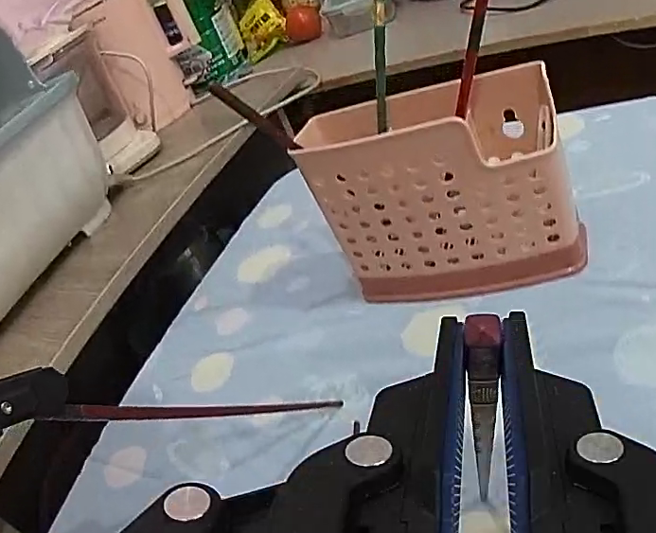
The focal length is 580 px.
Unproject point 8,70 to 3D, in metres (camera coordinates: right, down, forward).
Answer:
(-0.467, -0.246, 0.708)

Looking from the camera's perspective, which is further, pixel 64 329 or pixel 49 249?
pixel 49 249

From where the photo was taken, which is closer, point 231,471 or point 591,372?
point 591,372

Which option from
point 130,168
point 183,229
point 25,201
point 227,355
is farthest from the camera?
point 183,229

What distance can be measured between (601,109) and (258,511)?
0.61 metres

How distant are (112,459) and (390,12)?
891mm

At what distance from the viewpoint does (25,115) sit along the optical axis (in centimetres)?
57.4

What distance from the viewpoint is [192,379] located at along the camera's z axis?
20.23 inches

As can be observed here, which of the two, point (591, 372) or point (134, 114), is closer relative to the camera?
point (591, 372)

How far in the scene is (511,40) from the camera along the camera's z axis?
743 millimetres

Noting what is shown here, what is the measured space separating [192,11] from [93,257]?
56.2 centimetres

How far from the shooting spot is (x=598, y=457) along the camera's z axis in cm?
6.8

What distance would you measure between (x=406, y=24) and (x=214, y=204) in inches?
18.28

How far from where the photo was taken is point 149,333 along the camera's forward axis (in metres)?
0.90

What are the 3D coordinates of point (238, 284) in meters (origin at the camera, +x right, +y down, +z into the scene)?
(-0.094, 0.020, 0.605)

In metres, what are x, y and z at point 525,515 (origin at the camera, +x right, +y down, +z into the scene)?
(0.023, 0.032, 0.067)

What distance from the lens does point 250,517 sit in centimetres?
7.6

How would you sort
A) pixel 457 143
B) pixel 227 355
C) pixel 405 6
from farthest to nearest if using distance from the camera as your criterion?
pixel 405 6 > pixel 227 355 > pixel 457 143

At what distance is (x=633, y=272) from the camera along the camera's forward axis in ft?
1.23

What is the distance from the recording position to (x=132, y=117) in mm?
925

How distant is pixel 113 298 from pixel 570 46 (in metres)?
0.73

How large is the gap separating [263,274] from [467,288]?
23.4 centimetres

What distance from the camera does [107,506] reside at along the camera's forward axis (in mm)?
434
